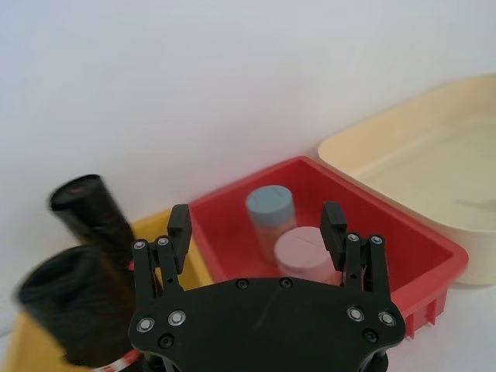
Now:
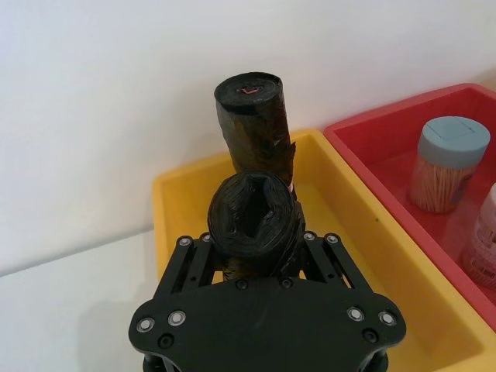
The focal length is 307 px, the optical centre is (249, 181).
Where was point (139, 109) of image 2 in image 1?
[11, 211]
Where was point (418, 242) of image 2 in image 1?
hidden
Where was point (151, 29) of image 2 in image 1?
[14, 148]
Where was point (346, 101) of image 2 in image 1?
[205, 182]
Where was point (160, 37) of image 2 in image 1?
[23, 153]
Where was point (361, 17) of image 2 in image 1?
[199, 119]
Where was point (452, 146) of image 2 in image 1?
[264, 210]
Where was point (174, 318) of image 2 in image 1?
on the gripper
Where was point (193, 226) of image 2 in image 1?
hidden
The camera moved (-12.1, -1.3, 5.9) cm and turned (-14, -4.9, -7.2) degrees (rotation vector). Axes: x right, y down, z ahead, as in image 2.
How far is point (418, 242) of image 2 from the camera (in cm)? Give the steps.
Match in image 1: hidden, so can't triangulate
Depth ~ 20.0 cm
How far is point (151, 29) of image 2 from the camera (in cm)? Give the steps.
Match in image 1: (14, 148)
Lens distortion: small
With the camera's turn undone = (14, 148) rotated by (14, 4.9, 7.2) degrees = (50, 44)
Shift in x = 50 - 151 = -101 px
Pixels from centre = 50 - 249 = -199 px
Depth = (focal length * move right - pixels from centre * move ahead) / shift = (307 * (-12.1) - (-199) * 5.9) / (-101) = (-3714.7 - (-1174.1)) / (-101) = -2540.6 / (-101) = 25.2 cm
